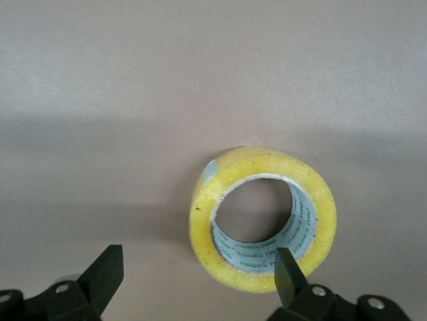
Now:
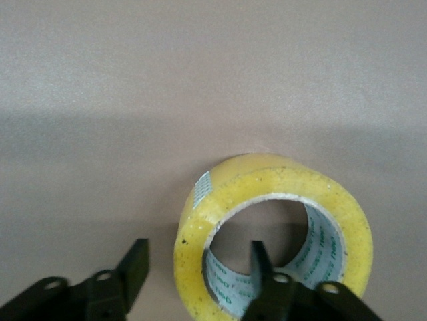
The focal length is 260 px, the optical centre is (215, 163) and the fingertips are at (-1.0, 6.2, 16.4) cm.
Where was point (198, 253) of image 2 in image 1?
[207, 217]
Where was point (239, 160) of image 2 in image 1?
[237, 150]
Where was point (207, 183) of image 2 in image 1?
[214, 166]
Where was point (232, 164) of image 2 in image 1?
[232, 153]
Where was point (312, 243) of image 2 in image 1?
[295, 216]
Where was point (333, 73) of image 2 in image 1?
[311, 83]
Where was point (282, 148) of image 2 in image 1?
[272, 141]
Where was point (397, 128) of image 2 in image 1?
[362, 126]
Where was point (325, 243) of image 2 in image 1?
[303, 214]
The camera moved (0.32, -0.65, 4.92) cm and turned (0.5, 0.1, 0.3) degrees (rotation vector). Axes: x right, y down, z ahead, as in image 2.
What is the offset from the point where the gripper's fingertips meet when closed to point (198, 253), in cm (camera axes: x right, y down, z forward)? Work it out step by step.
Same point in image 1: (207, 217)
Lens distortion: small
Without the rotation = (207, 217) rotated by (-0.5, -0.1, -0.3) degrees = (207, 219)
Parallax in y = 219 - 253 = -34 px
Pixels from centre = 219 - 163 = 56 px
Depth = (focal length · move down - pixels from centre · move ahead) / parallax = (260 · (-0.65) - 56 · 4.92) / (-34) = (-169 - 275.52) / (-34) = -444.52 / (-34) = 13.1 cm
Right of the camera = (x - centre x) · depth / focal length = (198 - 215) · 13.1 / 260 = -0.9 cm
Down from the camera = (y - centre y) · depth / focal length = (253 - 163) · 13.1 / 260 = 4.5 cm
From the fingertips = (right, down, depth) - fingertips = (-0.9, 4.5, 13.1) - (-1.0, 6.2, 16.4) = (0.1, -1.7, -3.3) cm
Between the fingers? no
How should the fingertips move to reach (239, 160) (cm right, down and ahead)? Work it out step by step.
Same point in image 1: (237, 150)
Lens distortion: small
Without the rotation = (237, 150) rotated by (-0.5, -0.1, -0.3) degrees = (236, 152)
Parallax in y = 152 - 160 = -8 px, too small to triangulate
Depth by eye ≈ 16.1 cm
Right of the camera = (x - centre x) · depth / focal length = (239 - 215) · 16.1 / 260 = 1.5 cm
Down from the camera = (y - centre y) · depth / focal length = (160 - 163) · 16.1 / 260 = -0.2 cm
From the fingertips = (right, down, depth) - fingertips = (1.5, -0.2, 16.1) - (-1.0, 6.2, 16.4) = (2.5, -6.4, -0.3) cm
Between the fingers? no
